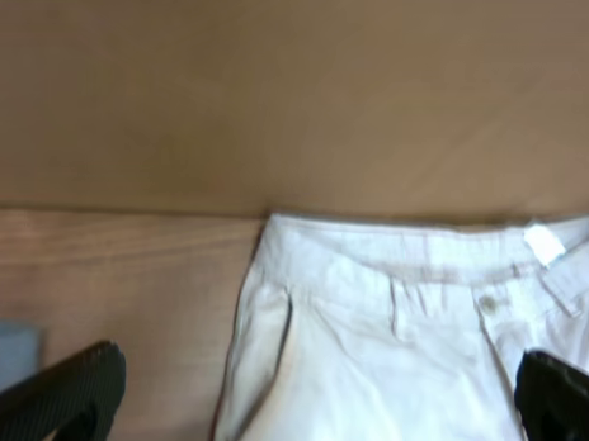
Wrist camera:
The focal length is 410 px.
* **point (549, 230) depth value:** 0.43 metres.
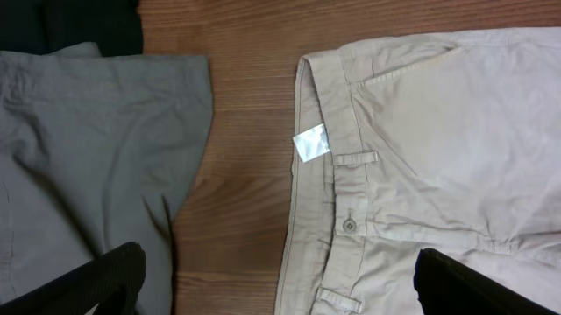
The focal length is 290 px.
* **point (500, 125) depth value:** 0.35 metres.
